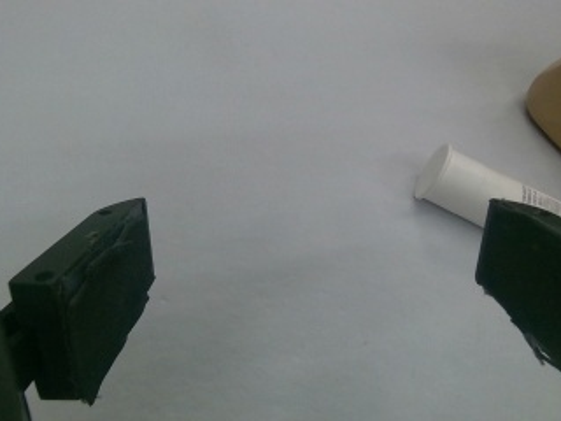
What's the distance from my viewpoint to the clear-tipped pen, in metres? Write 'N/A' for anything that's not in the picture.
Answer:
N/A
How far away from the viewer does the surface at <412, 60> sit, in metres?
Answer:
0.238
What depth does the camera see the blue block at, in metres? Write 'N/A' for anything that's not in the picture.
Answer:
N/A
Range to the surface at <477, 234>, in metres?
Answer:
0.173
